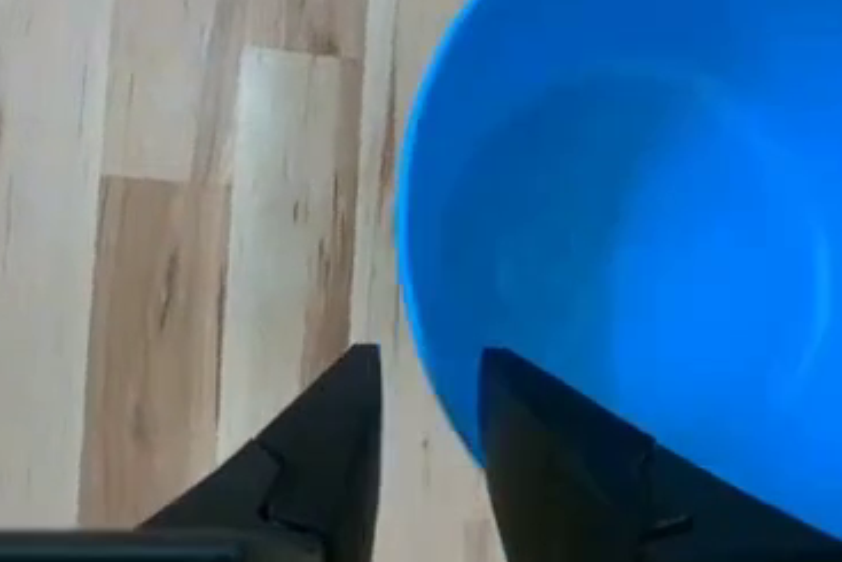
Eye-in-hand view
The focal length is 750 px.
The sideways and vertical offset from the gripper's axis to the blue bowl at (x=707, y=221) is 6 cm to the right and 1 cm up.
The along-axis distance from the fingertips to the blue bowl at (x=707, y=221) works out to 5 cm.
